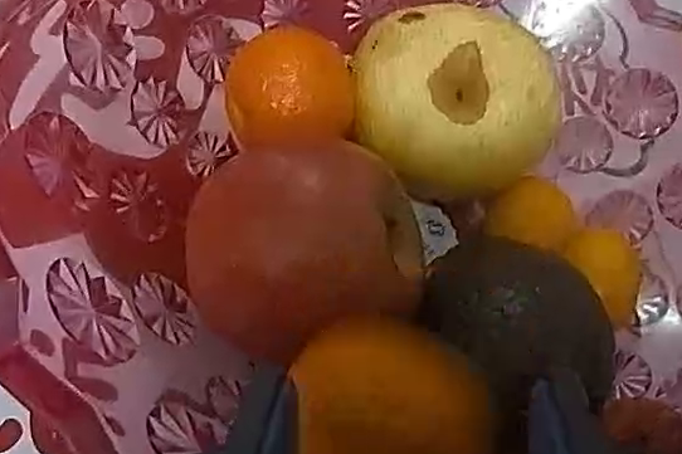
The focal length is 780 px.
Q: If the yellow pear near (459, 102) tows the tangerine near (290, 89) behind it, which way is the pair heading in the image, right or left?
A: Right.
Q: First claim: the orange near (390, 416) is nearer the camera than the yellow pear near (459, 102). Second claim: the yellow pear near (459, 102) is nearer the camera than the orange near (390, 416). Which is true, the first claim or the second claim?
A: The first claim.
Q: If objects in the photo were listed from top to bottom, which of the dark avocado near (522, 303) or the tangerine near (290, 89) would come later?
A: The dark avocado.
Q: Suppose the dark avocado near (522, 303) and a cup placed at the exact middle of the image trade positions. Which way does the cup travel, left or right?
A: Right.
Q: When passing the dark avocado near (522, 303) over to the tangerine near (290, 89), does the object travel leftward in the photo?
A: Yes.
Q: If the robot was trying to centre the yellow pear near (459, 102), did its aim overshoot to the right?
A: No.
